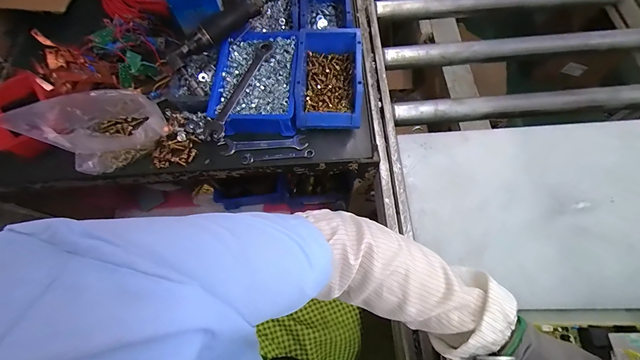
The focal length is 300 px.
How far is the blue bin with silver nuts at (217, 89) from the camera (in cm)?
55.1
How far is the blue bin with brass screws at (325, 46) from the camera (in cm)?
54.5
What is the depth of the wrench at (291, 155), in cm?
52.8
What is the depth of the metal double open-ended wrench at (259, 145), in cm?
53.5
